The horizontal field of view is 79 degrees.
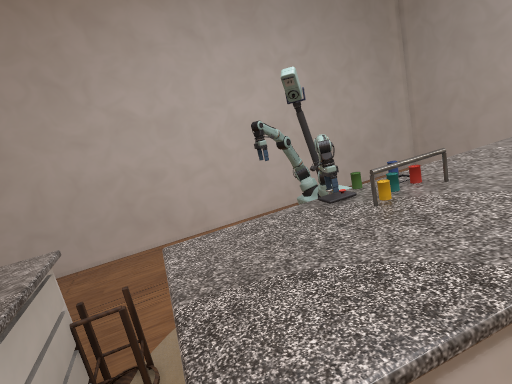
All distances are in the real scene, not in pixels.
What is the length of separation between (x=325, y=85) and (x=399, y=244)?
4.562m

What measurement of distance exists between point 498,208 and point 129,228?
420.9cm

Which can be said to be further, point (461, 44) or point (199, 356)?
point (461, 44)

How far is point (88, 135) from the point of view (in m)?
4.027

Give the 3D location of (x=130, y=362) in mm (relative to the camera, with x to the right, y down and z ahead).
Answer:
(-874, 1187, 2147)

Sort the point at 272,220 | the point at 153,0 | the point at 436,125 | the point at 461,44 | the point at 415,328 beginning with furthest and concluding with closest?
1. the point at 436,125
2. the point at 461,44
3. the point at 153,0
4. the point at 272,220
5. the point at 415,328

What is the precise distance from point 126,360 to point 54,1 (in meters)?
4.108

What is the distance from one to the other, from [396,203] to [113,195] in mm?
3830

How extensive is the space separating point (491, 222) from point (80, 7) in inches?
185.68

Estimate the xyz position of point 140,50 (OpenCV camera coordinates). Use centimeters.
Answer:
(-153.7, -188.3, 410.4)

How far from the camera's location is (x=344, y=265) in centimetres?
95.7

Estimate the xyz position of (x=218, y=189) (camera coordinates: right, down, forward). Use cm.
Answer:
(-57.2, -3.8, 470.6)

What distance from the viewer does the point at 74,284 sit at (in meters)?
3.773

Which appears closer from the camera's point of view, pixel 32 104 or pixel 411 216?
pixel 411 216

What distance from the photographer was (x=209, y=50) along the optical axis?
4400 mm

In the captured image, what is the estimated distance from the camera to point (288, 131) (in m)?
4.973

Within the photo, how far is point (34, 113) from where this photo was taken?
3.799 meters

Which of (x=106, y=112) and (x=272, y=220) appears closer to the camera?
(x=272, y=220)

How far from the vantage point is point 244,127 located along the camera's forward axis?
471.8cm

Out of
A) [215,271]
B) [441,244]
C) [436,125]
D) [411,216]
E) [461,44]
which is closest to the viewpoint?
[441,244]

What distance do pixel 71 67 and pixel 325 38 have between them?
3728 millimetres

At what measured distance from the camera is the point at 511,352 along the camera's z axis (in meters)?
0.796

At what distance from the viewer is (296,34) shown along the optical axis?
4.808 metres
